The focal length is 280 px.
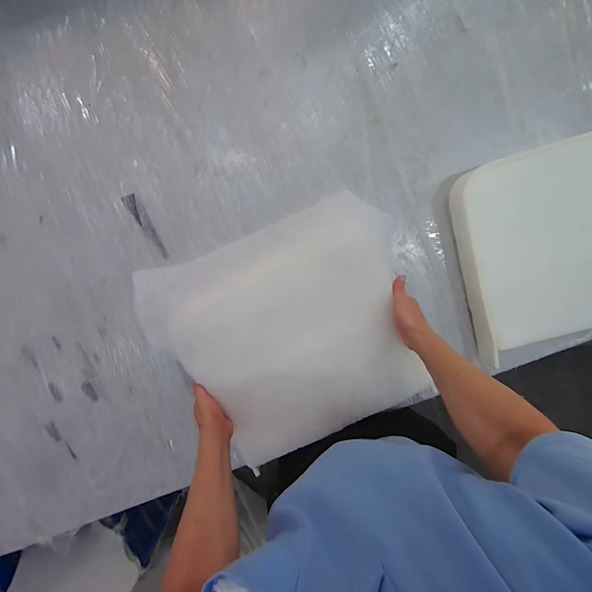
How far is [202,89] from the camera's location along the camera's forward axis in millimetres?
598

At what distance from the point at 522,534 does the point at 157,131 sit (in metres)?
0.793

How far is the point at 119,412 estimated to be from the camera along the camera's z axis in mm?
675

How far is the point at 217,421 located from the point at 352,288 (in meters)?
0.376

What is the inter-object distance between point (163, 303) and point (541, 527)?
0.596 metres

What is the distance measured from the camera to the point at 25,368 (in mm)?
644

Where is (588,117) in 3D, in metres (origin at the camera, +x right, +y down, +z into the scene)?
(0.644, -0.391, 0.628)

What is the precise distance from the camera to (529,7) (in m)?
0.598

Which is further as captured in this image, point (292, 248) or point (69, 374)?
point (69, 374)

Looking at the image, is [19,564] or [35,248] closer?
[35,248]

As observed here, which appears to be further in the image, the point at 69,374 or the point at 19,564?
the point at 19,564

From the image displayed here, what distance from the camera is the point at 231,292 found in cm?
57.3

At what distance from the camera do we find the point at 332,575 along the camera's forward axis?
0.752 feet

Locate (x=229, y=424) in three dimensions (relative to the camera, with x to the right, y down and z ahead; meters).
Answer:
(-0.136, 0.263, 0.569)

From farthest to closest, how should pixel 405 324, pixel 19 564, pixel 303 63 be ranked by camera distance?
pixel 19 564 > pixel 303 63 > pixel 405 324

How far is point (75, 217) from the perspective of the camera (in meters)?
0.619

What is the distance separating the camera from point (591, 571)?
165mm

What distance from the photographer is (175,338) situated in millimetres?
564

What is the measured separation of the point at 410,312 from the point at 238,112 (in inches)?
21.80

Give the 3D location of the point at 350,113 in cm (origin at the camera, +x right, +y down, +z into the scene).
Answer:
(11.8, -39.7, 61.3)

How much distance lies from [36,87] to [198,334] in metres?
0.621

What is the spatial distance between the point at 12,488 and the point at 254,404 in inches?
25.47

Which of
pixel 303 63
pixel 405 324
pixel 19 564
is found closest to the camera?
pixel 405 324
